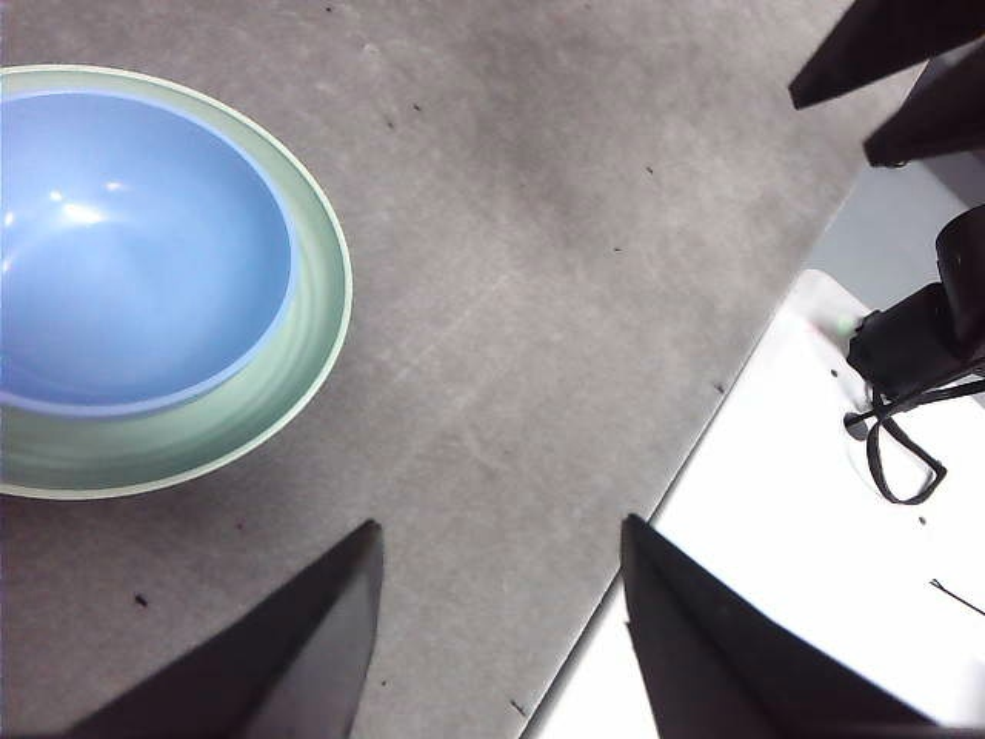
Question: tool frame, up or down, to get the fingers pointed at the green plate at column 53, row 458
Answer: It's down.

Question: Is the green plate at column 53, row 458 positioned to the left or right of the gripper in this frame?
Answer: Pretty sure it's left.

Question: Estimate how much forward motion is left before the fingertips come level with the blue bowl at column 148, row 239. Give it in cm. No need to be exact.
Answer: The blue bowl is 18 cm ahead.

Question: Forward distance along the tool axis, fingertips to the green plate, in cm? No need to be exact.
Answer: Something like 10 cm.

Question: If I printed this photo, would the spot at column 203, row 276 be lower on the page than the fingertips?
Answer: No.

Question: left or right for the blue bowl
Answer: Pretty sure it's left.

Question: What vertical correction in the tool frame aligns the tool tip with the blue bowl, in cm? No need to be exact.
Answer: 2 cm up relative to the gripper axis.

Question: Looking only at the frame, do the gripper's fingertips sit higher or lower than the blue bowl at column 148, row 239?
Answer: In the frame, the gripper's fingertips appear lower than the blue bowl at column 148, row 239.

